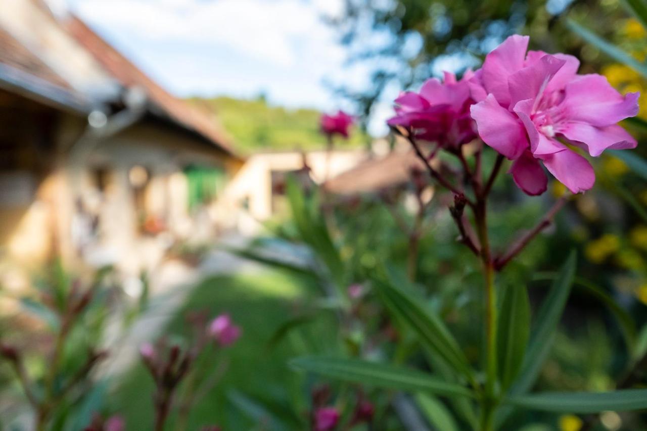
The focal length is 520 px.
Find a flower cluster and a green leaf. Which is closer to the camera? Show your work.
Flower cluster: at (524, 114), depth ≈ 23.8 cm
Green leaf: at (379, 376), depth ≈ 26.6 cm
Comparison: 23.8 < 26.6
Closer: flower cluster
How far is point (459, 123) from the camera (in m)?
0.251
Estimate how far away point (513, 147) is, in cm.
24.0
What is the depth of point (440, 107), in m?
0.249
